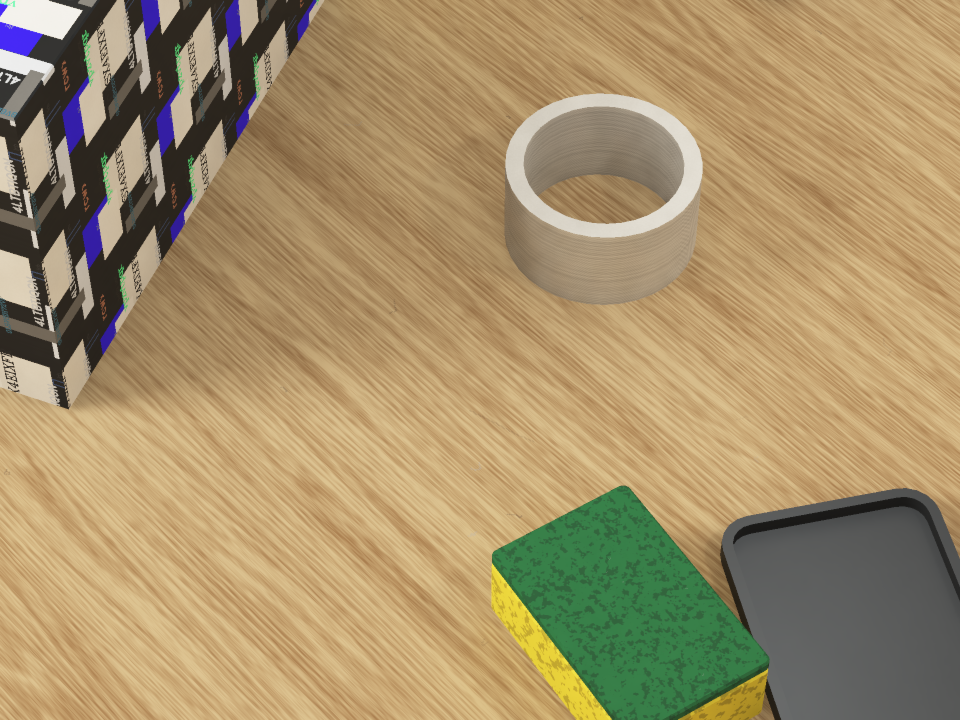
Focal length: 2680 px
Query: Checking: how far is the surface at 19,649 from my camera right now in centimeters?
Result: 115.1
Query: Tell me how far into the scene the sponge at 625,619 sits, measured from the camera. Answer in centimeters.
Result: 111.3
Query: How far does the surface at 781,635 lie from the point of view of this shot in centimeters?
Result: 115.3
